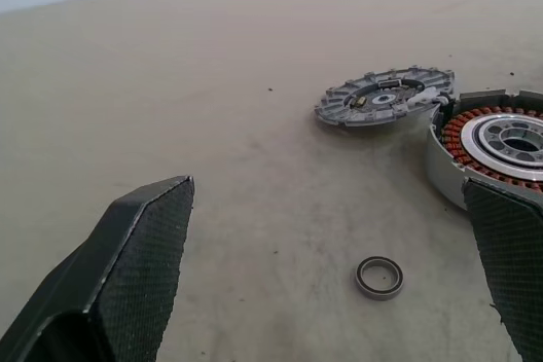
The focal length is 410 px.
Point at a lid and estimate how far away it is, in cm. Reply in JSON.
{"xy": [372, 99], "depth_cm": 25.7}
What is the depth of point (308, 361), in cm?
14.2
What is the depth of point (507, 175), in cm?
17.8
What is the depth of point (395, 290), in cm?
15.5
